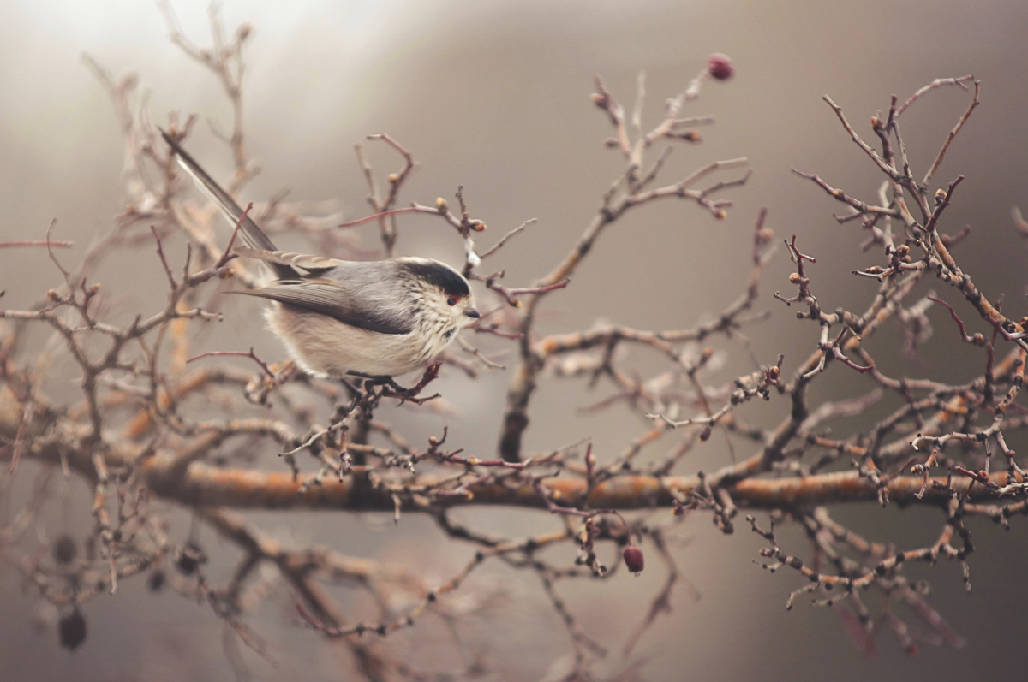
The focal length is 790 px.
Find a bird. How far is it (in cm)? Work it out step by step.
Pixel: (349, 299)
Edge pixels: (160, 133), (441, 348)
Size in the image = sqrt((441 - 160)**2 + (348 - 133)**2) = 354 px
Real size ~ 12.0 cm
Distance from the camera = focal length * real size / size in the image = 790 * 12.0 / 354 = 26.8 cm
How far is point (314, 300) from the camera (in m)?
0.27
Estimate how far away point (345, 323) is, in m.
0.27
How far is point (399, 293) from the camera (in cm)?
26.5
